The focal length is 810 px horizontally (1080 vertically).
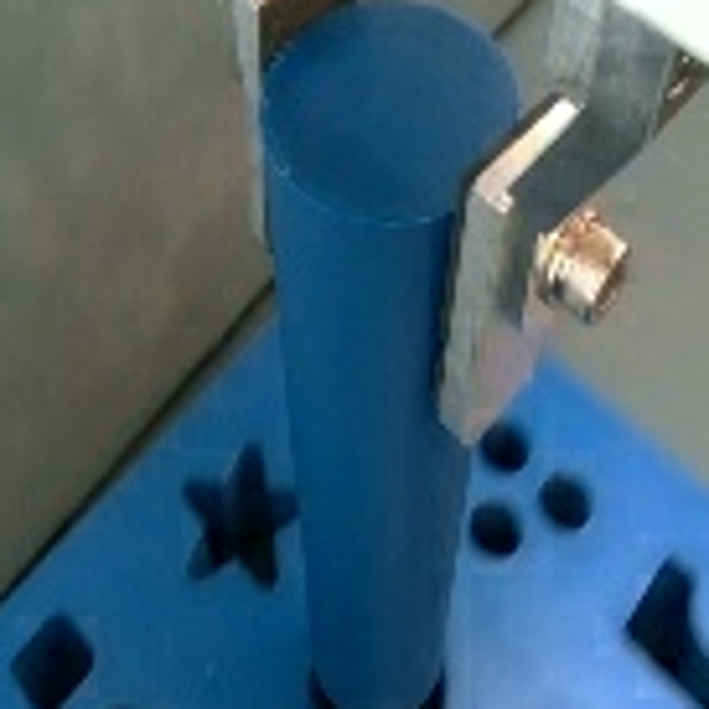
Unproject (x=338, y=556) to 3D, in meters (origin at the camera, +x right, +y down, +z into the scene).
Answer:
(-0.003, 0.033, 0.173)

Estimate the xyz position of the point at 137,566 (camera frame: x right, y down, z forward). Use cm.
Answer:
(-7.4, 5.4, 27.1)

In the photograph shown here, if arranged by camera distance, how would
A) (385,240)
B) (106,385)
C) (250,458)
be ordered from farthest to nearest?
(106,385)
(250,458)
(385,240)

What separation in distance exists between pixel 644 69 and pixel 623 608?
0.627 ft

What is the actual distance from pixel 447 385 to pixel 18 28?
0.877ft

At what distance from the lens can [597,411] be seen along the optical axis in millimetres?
301

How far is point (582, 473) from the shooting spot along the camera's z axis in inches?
11.32

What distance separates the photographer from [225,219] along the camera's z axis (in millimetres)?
381

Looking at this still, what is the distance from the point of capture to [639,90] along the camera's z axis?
4.05 inches

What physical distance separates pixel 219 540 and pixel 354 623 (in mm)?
127

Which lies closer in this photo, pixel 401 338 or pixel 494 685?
pixel 401 338

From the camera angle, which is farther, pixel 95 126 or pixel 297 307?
pixel 95 126

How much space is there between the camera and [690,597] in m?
0.27

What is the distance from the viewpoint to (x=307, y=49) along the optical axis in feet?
0.45

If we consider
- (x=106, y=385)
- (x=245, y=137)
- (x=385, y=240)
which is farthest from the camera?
(x=245, y=137)

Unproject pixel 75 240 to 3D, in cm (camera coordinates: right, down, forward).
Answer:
(-11.6, -3.5, 33.9)

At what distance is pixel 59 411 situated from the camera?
0.33 metres

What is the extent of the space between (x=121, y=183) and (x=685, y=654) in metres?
0.26

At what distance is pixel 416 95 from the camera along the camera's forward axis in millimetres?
131

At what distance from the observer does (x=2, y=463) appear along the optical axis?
1.040 ft

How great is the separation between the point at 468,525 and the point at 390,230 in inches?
7.06

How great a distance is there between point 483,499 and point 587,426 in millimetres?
45
